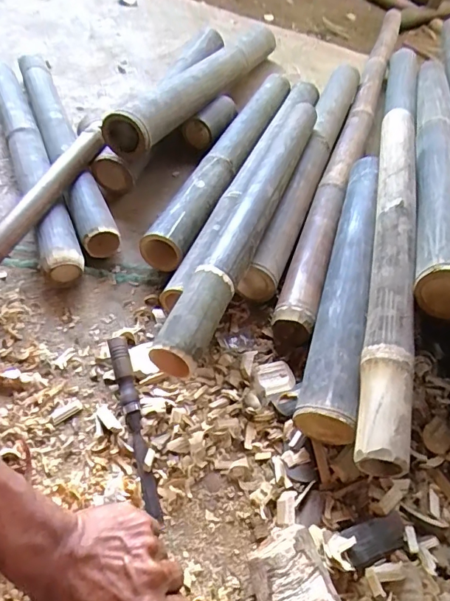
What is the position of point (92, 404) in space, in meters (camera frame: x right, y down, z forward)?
(-0.173, 0.136, 0.583)

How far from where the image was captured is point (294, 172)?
80.3cm

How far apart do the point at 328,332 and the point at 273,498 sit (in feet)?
0.71

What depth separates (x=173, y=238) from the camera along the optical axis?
2.221 ft

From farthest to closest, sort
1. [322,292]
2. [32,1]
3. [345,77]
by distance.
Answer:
[32,1]
[345,77]
[322,292]

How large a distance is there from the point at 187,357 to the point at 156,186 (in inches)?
18.22

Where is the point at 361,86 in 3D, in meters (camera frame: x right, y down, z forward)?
(0.340, -0.534, 1.116)

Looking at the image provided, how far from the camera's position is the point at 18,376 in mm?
581

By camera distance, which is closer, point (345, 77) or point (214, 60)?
point (214, 60)

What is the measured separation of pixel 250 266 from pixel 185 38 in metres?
0.98

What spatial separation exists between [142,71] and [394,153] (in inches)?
28.47

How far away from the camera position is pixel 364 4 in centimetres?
223.5

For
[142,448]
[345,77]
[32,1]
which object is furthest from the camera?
[32,1]

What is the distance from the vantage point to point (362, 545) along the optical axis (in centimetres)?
49.1

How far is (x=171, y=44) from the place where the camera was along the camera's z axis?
128.2 cm

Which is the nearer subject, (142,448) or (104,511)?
(104,511)

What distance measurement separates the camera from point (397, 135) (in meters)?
0.76

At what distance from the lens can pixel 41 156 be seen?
785mm

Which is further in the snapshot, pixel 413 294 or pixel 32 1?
pixel 32 1

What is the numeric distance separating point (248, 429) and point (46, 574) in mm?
298

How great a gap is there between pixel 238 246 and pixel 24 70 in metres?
0.74

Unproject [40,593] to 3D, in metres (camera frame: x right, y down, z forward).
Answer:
(-0.136, 0.216, 0.330)

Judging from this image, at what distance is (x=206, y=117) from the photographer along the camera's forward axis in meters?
0.94
